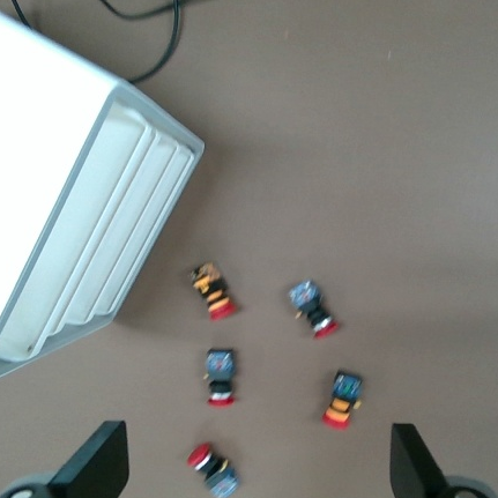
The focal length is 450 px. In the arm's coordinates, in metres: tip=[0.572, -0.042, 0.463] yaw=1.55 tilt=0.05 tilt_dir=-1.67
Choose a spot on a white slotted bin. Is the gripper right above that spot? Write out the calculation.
White slotted bin: at (41, 217)
Where the gripper would land: (296, 298)
Offset right in the image ≈ -0.188 m
Offset up in the image ≈ 0.097 m
Image right, in the arm's axes = (cos(yaw), sin(yaw)) = (cos(1.55), sin(1.55)) = (0.021, 1.000)
Image up, in the arm's axes = (-sin(yaw), cos(yaw)) = (-1.000, 0.021)
Move = offset right × image right + offset up × image up = -0.188 × (0.021, 1.000) + 0.097 × (-1.000, 0.021) = (-0.101, -0.186) m
New position = tip + move = (0.572, -0.042) + (-0.101, -0.186) = (0.471, -0.228) m
Distance to move = √((-0.101)² + (-0.186)²) = 0.212 m
Lined up (within 0.02 m)? 0.212 ≥ 0.02, so no
